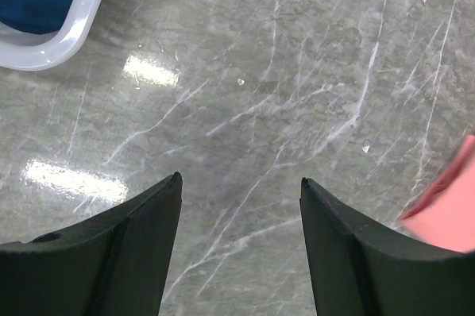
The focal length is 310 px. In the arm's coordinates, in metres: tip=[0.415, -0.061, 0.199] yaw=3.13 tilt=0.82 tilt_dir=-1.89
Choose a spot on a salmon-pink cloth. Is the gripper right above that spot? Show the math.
Salmon-pink cloth: at (459, 215)
Spot straight below the gripper: (193, 143)
Gap right in the image ≈ 0.356 m
Gap up in the image ≈ -0.104 m
Image right, in the arm's axes = (cos(yaw), sin(yaw)) = (cos(3.13), sin(3.13)) = (-1.000, 0.012)
Image up, in the arm's axes = (-sin(yaw), cos(yaw)) = (-0.012, -1.000)
Move = gap right · image right + gap up · image up = 0.356 · (-1.000, 0.012) + (-0.104) · (-0.012, -1.000) = (-0.355, 0.108) m
New position = tip + move = (0.415, -0.061) + (-0.355, 0.108) = (0.060, 0.047) m
Distance to move = √((-0.355)² + 0.108²) = 0.371 m
Lined up (within 0.02 m)? 0.371 ≥ 0.02, so no
